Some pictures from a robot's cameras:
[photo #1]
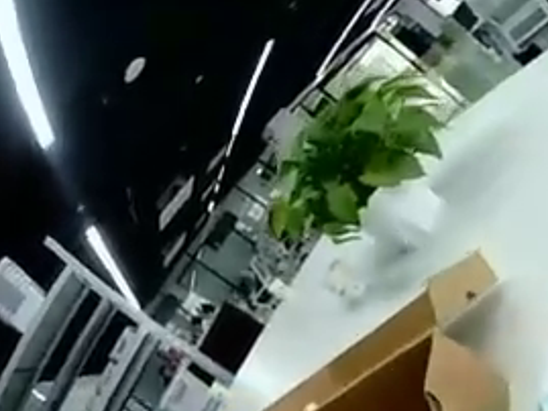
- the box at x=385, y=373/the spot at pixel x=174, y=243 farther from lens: The spot at pixel x=174, y=243.
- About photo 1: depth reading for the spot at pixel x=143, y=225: 5.47 metres.
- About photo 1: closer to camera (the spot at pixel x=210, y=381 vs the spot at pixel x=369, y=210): The spot at pixel x=369, y=210.
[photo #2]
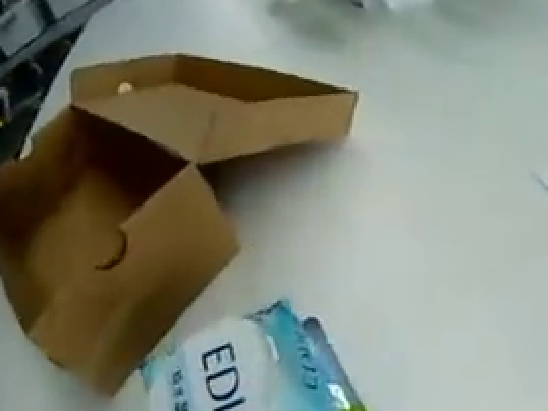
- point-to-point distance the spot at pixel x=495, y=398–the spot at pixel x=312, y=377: 0.10 metres.
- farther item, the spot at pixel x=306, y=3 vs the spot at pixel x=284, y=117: The spot at pixel x=306, y=3.
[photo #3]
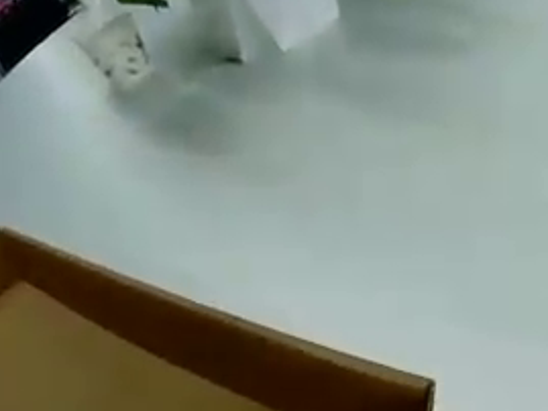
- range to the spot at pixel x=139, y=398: 0.17 metres.
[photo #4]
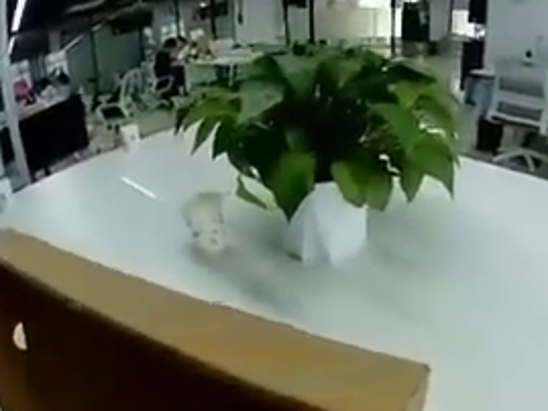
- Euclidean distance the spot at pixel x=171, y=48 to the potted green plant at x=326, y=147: 6.20 metres.
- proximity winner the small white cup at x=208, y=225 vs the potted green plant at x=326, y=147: The potted green plant.
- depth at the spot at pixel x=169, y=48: 6.03 metres.
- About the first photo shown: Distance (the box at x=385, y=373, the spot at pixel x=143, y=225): 5.44 metres.
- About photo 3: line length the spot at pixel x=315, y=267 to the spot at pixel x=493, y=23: 0.29 metres.
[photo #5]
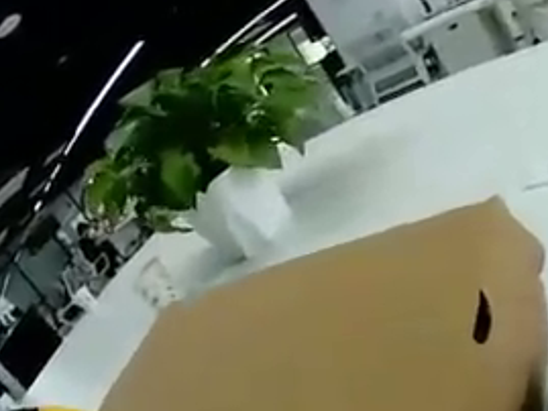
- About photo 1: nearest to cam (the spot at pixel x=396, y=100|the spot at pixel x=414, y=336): The spot at pixel x=414, y=336.
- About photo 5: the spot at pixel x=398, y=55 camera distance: 3.00 metres.
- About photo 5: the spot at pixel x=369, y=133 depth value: 0.86 metres.
